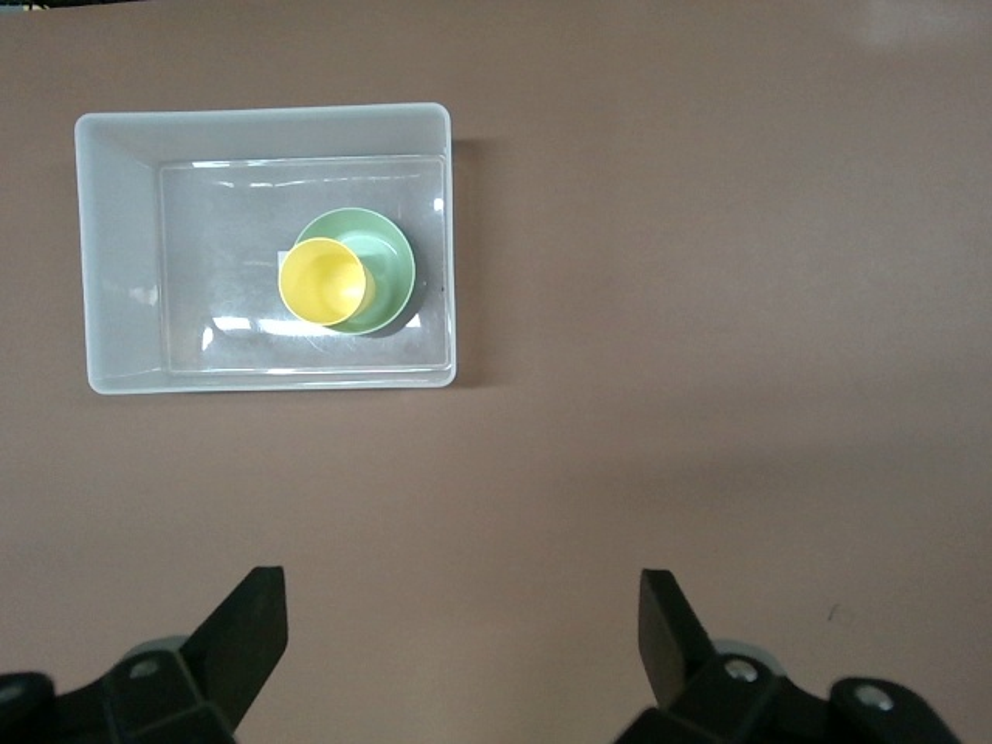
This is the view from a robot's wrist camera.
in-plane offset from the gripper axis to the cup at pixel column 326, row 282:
left 5.7in, then up 4.5in
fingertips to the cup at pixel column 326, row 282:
16.6in
